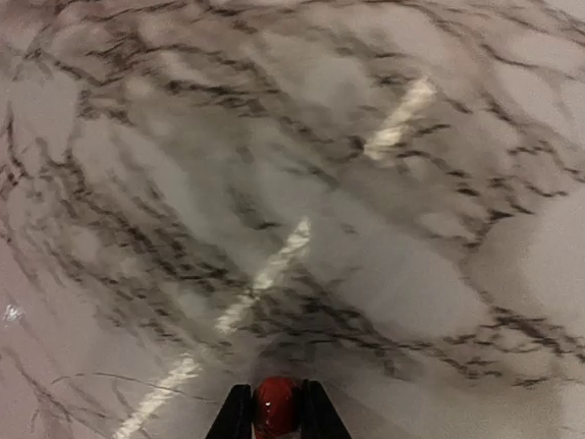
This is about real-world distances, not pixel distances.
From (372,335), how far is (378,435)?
3.6cm

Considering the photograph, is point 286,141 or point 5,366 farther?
point 5,366

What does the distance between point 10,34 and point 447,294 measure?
18.8 cm

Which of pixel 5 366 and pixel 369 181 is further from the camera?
pixel 5 366

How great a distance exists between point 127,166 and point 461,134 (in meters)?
0.09

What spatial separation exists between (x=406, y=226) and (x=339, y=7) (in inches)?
2.42

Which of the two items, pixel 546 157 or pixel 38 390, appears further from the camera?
pixel 38 390

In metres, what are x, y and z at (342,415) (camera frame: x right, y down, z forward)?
(0.016, 0.059, 0.094)

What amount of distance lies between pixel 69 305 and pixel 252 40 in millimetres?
106

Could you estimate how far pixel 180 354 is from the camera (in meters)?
0.10

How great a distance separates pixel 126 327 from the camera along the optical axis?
0.10 meters

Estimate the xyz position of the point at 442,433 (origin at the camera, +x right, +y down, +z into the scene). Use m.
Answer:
(0.048, 0.067, 0.090)

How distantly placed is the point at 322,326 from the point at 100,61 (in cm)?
10.7

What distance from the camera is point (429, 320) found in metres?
0.09

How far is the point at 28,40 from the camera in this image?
0.10 meters

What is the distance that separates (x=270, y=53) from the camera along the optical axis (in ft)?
0.29

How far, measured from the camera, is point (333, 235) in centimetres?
9.0

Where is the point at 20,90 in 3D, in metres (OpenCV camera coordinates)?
(-0.104, -0.050, 0.100)

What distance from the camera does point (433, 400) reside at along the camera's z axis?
90 millimetres

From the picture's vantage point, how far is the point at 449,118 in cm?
8.3

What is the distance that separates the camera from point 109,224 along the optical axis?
9.9cm
